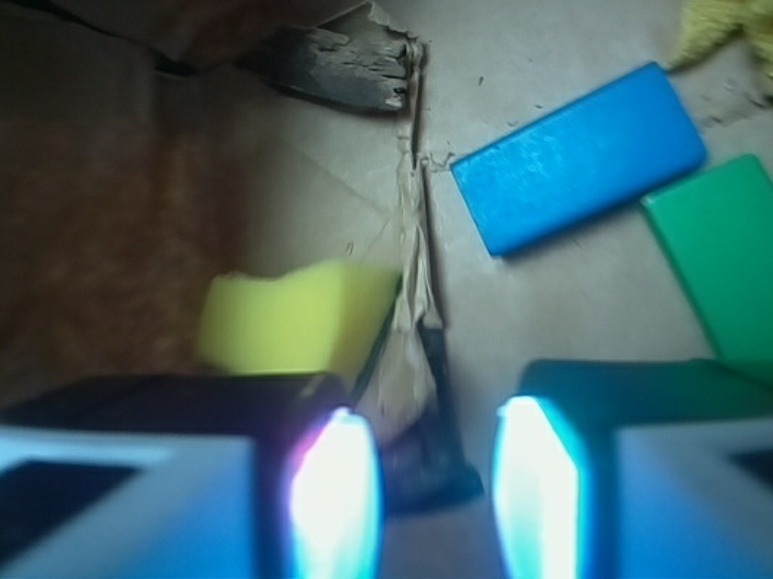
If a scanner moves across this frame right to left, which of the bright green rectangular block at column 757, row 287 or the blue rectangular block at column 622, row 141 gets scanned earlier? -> The bright green rectangular block.
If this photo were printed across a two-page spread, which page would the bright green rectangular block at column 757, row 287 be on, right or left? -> Right.
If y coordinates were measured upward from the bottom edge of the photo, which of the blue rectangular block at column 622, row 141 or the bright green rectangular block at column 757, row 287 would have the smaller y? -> The bright green rectangular block.
